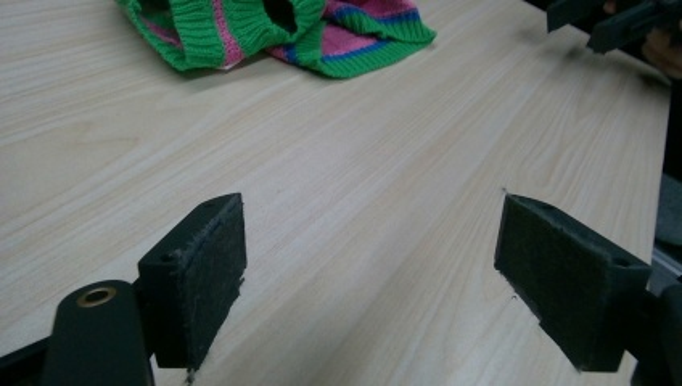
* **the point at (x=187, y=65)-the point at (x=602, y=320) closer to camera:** The point at (x=602, y=320).
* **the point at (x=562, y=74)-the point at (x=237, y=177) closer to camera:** The point at (x=237, y=177).
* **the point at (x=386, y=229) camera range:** 17 cm.
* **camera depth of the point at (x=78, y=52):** 19 cm.
